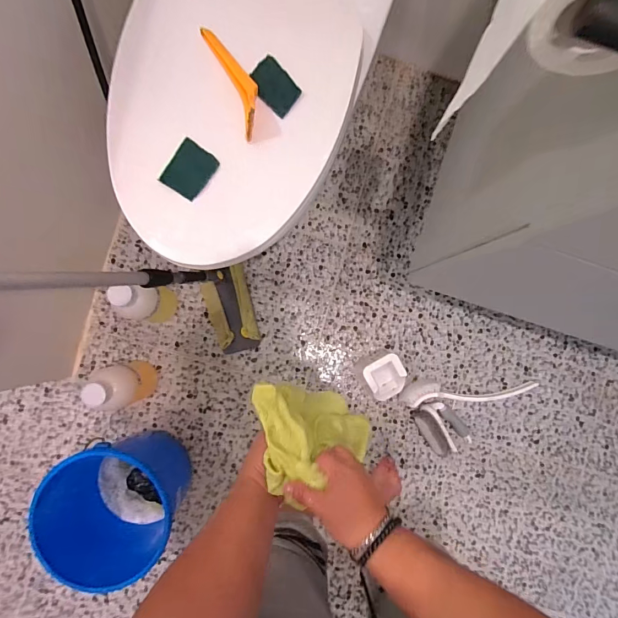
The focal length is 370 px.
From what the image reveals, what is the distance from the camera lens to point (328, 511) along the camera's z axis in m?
0.355

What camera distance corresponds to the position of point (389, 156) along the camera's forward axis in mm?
1029

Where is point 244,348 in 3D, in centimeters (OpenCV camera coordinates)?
(-16.6, 10.3, 97.4)

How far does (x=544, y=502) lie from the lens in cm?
96.4

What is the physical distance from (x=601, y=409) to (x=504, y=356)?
12.03 inches

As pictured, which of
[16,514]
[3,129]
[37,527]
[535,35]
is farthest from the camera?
[16,514]

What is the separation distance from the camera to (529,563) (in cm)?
95.3

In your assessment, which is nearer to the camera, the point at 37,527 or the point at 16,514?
the point at 37,527

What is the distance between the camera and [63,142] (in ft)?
3.143

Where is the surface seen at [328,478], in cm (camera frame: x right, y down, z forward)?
(2.0, 17.2, 37.0)

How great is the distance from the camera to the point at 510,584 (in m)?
0.942

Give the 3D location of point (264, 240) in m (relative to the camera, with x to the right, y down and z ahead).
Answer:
(-0.068, -0.103, 0.582)

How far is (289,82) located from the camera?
0.557m

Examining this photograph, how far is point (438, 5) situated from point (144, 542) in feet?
4.322

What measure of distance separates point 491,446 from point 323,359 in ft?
1.668

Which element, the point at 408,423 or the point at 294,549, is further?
the point at 408,423

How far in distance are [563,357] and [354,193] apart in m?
0.723

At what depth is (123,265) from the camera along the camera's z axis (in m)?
0.970

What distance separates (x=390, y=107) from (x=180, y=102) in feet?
2.221

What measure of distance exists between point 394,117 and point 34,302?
98.3 cm

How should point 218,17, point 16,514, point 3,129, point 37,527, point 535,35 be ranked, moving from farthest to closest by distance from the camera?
point 16,514, point 3,129, point 37,527, point 218,17, point 535,35

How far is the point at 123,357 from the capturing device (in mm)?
962

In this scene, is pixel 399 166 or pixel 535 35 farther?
pixel 399 166
